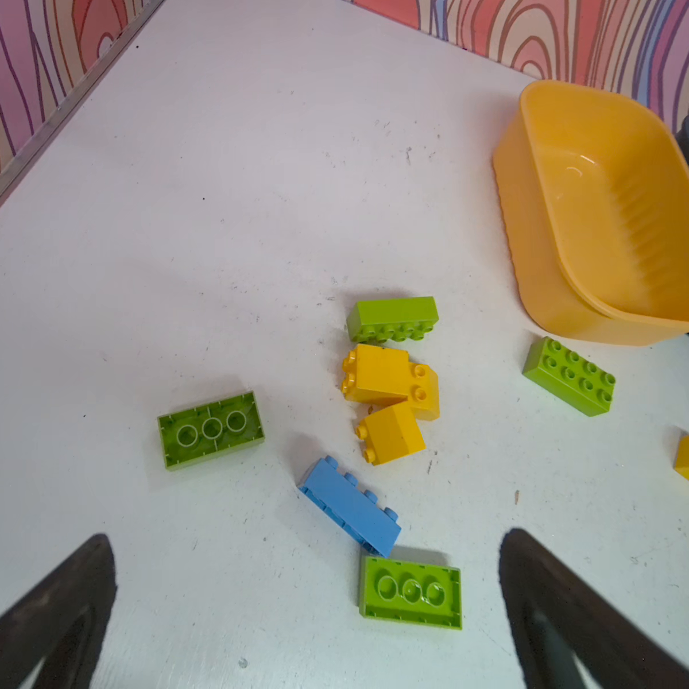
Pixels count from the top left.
Suppose someone at the camera is told the green lego near (556, 367) is leftward of the green brick near (215, 429). Were they told the truth?
[A] no
[B] yes
[A]
Suppose the blue lego near (349, 506) leans over sideways onto the green lego near (556, 367). Which side of the blue lego near (349, 506) should be propped, left or right, camera's view?
[A] left
[B] right
[B]
In a photo editor, should I drag the blue lego near (349, 506) left or right to bring it horizontally closer to the green brick near (215, 429)?
[A] right
[B] left
[B]
